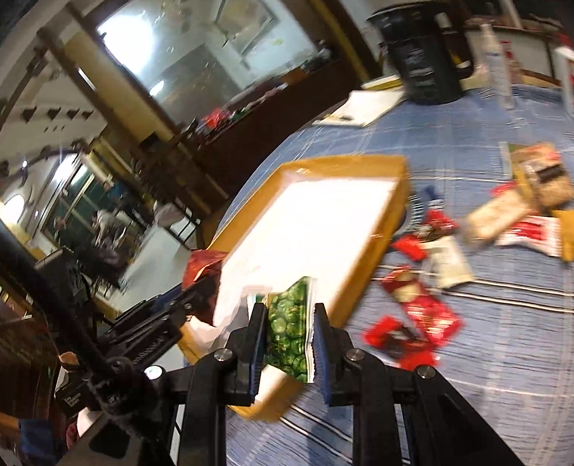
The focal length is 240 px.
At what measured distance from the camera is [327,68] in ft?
4.128

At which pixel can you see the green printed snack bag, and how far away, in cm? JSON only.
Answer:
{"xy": [290, 327], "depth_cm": 10.8}

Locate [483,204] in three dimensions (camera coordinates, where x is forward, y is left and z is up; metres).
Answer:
(0.174, -0.195, 0.033)

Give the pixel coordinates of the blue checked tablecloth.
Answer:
(483, 373)

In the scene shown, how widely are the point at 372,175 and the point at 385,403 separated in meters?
0.265

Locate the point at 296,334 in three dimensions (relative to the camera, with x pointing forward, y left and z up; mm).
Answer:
(106, -4, -49)

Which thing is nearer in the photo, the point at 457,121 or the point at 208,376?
the point at 208,376

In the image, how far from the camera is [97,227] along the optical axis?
3.340 metres

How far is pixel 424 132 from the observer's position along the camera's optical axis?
303 millimetres

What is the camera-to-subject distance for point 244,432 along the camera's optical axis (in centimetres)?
14.8

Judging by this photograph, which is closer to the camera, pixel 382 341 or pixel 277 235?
pixel 382 341

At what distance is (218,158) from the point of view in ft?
4.110

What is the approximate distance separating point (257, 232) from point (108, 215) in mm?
4469

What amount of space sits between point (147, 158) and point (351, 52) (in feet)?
4.872

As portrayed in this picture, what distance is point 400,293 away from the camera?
6.57 inches

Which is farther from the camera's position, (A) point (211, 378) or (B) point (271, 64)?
(B) point (271, 64)

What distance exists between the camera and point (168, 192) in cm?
124.4

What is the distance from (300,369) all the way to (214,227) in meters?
1.181

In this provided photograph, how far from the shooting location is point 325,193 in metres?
0.321
